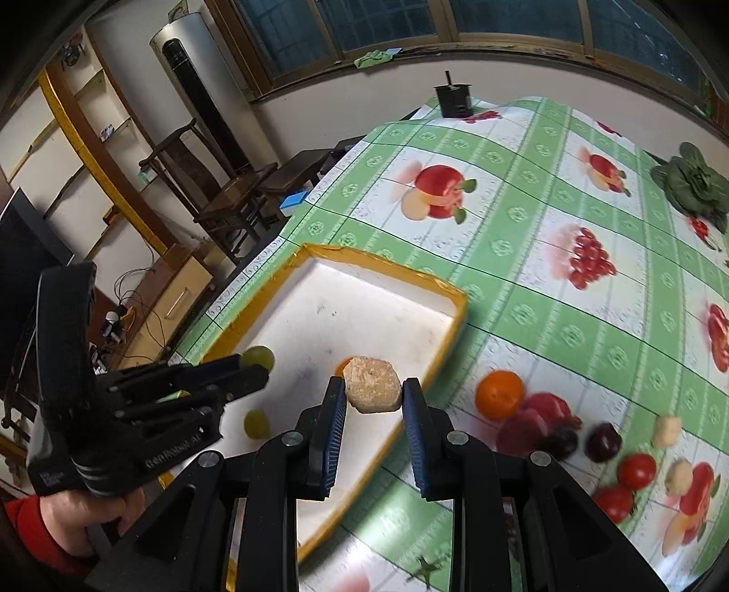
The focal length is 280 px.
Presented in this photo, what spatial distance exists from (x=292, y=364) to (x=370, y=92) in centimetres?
144.6

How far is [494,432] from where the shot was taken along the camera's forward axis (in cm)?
17.6

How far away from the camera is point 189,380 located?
0.163 meters

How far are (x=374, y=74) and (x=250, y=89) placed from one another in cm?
92.8

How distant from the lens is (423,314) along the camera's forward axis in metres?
0.244

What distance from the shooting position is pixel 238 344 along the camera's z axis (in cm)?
26.5

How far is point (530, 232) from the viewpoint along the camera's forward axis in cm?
26.2

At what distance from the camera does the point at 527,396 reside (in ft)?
0.597

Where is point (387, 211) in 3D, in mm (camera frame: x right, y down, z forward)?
(18, -117, 307)

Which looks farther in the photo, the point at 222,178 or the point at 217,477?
the point at 222,178

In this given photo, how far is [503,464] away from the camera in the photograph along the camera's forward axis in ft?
0.222

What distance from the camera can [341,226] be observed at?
31.9cm

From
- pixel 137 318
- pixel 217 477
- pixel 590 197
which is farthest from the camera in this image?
pixel 137 318

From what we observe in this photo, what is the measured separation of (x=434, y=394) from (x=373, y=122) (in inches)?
59.68

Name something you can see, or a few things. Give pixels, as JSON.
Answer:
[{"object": "tall white air conditioner", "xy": [196, 91]}]

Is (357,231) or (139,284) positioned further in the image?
(139,284)

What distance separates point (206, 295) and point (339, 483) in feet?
5.933

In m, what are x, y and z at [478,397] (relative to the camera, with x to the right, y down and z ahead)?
(0.072, 0.057, 0.175)
